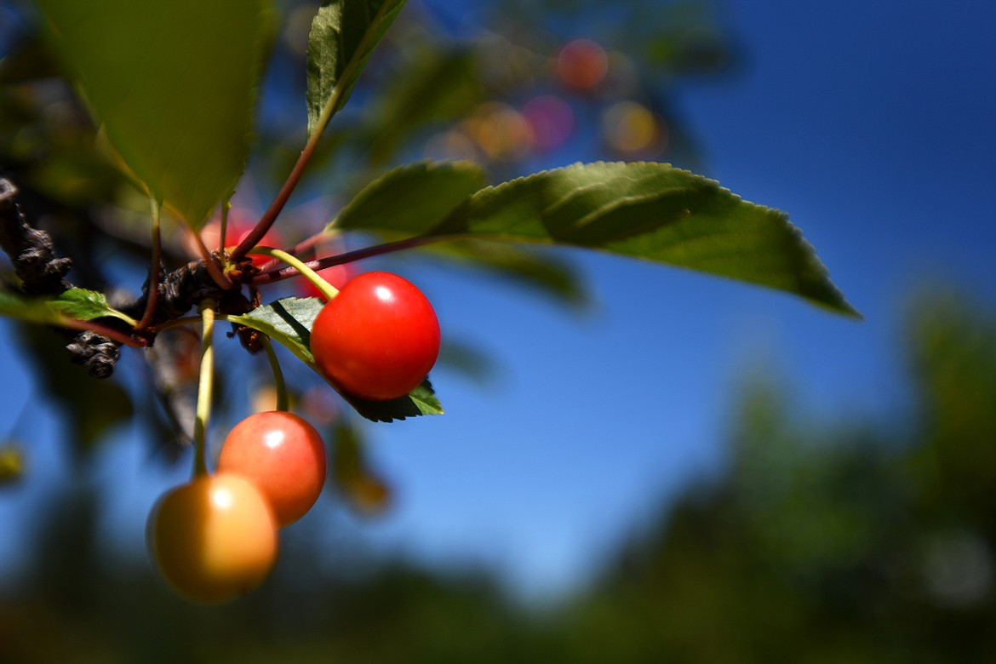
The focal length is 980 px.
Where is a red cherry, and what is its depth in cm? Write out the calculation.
Pixel: (376, 336)
Endpoints: (332, 381), (421, 292)
Size in the image = sqrt((421 - 332)^2 + (381 - 292)^2) = 126 px
True size: about 1.9 cm
Depth = focal length * true size / size in the image = 980 * 1.9 / 126 = 14.8 cm
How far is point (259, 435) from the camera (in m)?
0.142
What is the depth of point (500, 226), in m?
0.174
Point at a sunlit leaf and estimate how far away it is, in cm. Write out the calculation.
Pixel: (650, 226)
Endpoints: (415, 230), (857, 313)
Size in the image = sqrt((857 - 415)^2 + (313 - 230)^2) = 450 px
True size: about 7.5 cm
Depth = focal length * true size / size in the image = 980 * 7.5 / 450 = 16.3 cm
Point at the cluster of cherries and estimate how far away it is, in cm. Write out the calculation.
Pixel: (286, 445)
Endpoints: (175, 588), (415, 287)
Size in the image = sqrt((415 - 175)^2 + (588 - 287)^2) = 385 px
True size: about 5.6 cm
Depth = focal length * true size / size in the image = 980 * 5.6 / 385 = 14.3 cm
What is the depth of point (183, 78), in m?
0.131
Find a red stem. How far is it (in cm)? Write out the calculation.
Pixel: (350, 257)
Endpoints: (252, 281), (451, 237)
Size in the image = sqrt((451 - 252)^2 + (281 - 237)^2) = 204 px
True size: about 3.5 cm
Depth = focal length * true size / size in the image = 980 * 3.5 / 204 = 16.8 cm
